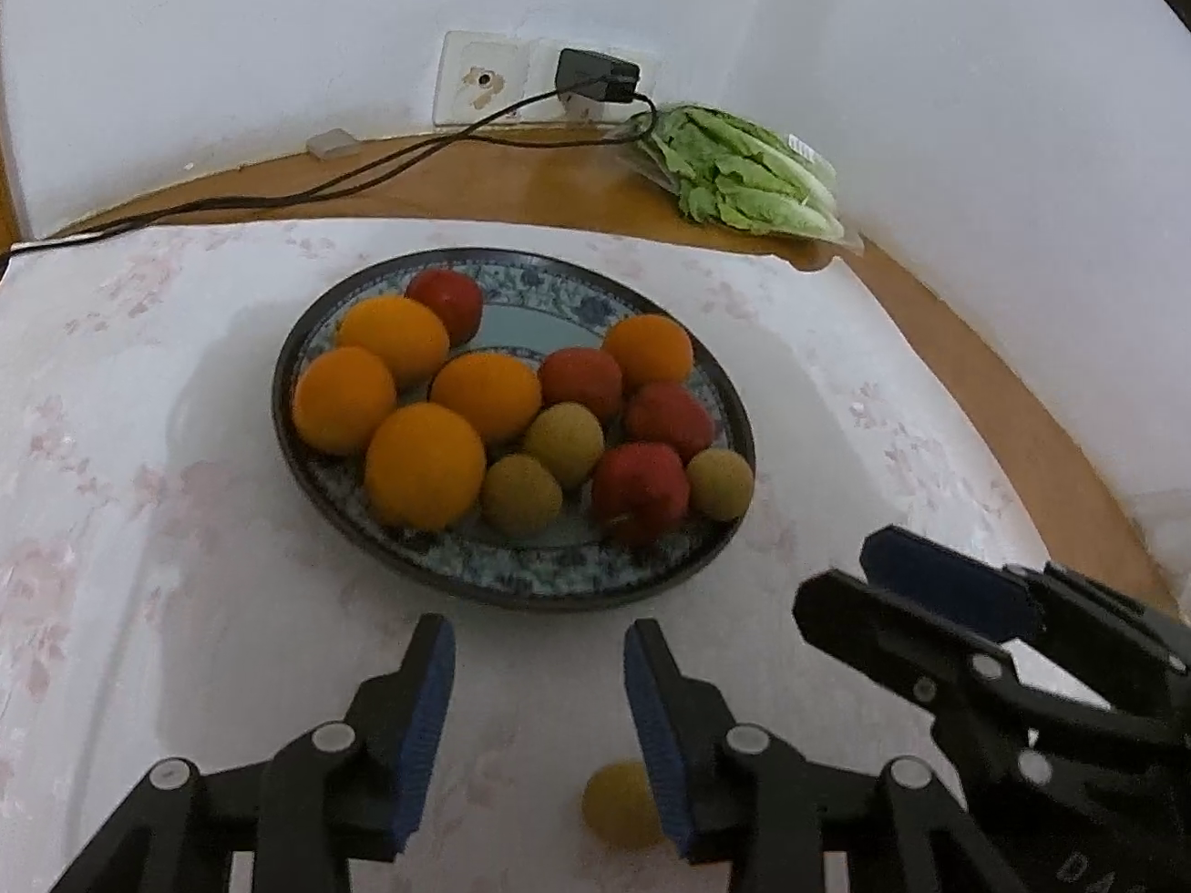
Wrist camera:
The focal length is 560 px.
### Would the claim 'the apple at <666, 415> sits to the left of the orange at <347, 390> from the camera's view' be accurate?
no

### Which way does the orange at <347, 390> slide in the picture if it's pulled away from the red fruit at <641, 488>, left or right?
left

